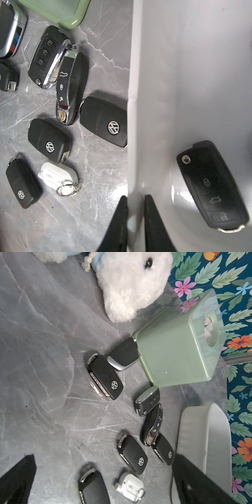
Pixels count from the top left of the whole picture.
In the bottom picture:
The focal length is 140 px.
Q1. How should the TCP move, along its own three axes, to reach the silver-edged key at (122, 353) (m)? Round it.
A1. Right by 0.03 m, then up by 0.02 m, then forward by 0.16 m.

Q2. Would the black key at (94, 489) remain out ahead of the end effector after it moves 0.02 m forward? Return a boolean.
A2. True

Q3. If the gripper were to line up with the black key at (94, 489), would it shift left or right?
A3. Left.

